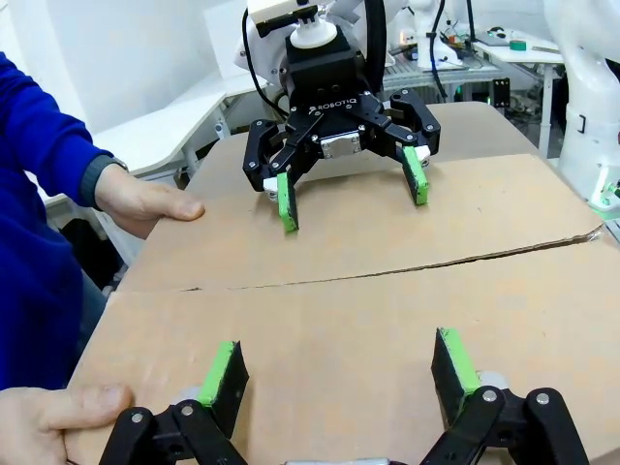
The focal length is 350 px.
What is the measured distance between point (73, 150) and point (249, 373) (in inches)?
11.74

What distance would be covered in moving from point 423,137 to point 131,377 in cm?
24.5

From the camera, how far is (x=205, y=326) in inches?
7.26

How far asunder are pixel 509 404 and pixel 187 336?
15.9cm

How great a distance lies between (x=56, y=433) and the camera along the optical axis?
0.139 metres

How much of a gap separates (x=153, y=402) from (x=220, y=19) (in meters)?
1.928

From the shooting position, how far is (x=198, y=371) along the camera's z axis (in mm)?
162

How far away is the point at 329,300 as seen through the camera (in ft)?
0.597

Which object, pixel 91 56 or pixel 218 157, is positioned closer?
pixel 218 157

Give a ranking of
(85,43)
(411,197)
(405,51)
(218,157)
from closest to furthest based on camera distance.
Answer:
(411,197), (218,157), (85,43), (405,51)

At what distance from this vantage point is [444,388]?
0.117 meters

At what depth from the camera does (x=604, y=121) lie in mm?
427

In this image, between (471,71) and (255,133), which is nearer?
(255,133)

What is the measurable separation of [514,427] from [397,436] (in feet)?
0.168

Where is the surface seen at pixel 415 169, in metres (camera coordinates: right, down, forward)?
(0.071, -0.047, 0.230)

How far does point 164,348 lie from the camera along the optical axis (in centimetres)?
17.6

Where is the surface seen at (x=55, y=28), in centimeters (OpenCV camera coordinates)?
(-114.1, -93.8, 106.7)

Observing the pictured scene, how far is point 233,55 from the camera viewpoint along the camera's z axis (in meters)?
1.685

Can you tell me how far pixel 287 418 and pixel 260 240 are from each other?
0.137 meters

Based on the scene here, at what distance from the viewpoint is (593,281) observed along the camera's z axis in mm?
146

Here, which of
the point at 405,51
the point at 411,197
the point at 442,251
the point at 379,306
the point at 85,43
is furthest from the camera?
the point at 405,51

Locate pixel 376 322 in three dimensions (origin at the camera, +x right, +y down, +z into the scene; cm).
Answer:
(3.2, 4.1, 16.5)

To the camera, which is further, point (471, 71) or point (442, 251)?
point (471, 71)
